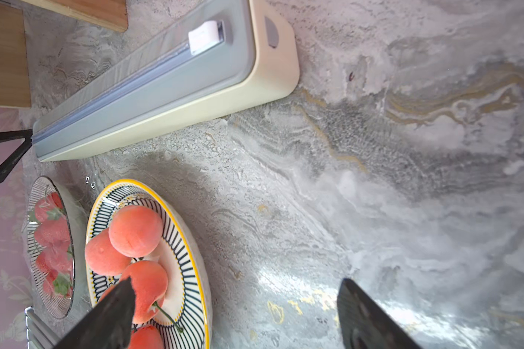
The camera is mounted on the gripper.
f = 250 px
Question: how should the end effector move to reach the plate located at (188,301), relative to itself
Tell me briefly.
Answer: Should be 4.4 centimeters left, 14.3 centimeters down and 9.4 centimeters forward.

